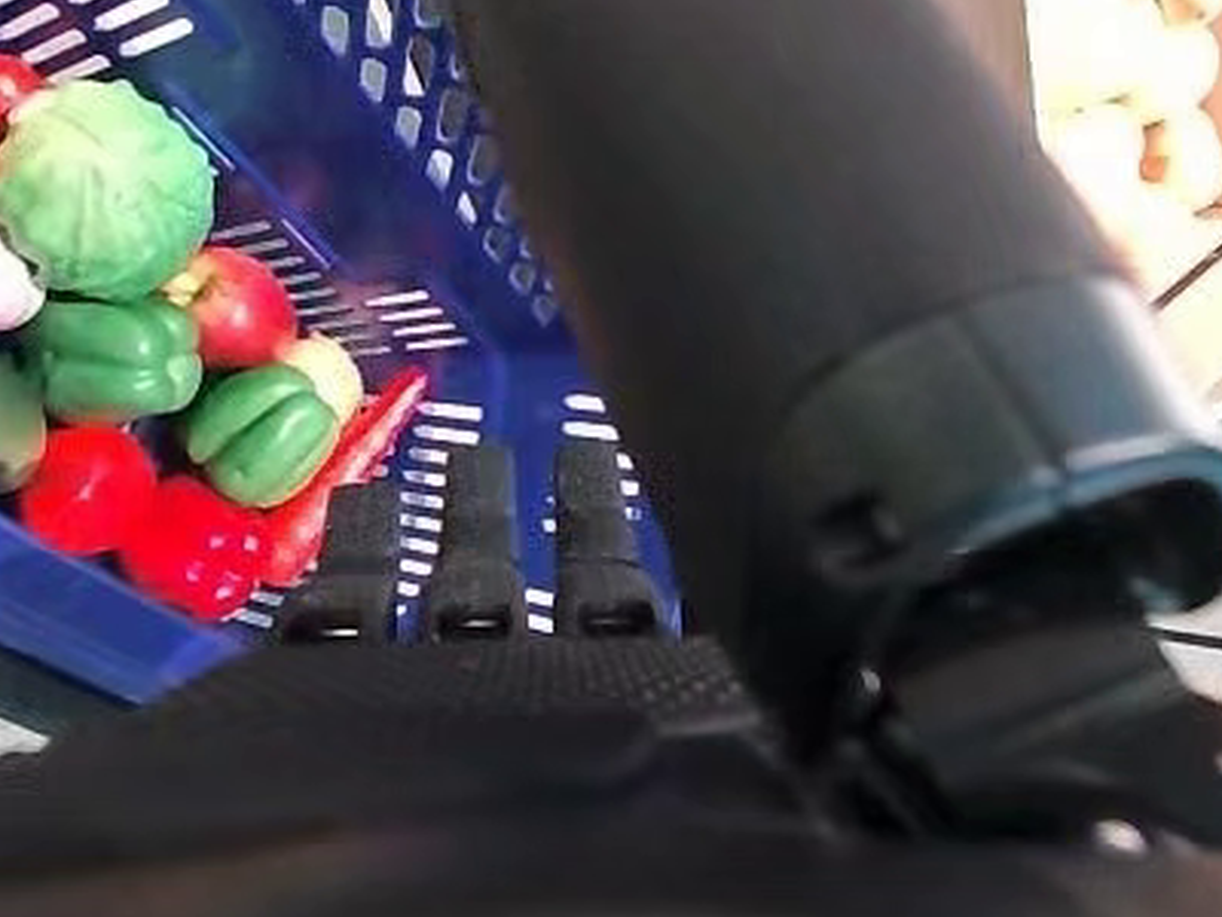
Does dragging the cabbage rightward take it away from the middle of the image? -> no
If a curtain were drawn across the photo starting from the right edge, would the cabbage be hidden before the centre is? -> no
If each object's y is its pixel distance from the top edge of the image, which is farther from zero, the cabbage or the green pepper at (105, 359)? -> the green pepper
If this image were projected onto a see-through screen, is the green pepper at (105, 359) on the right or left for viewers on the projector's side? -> left
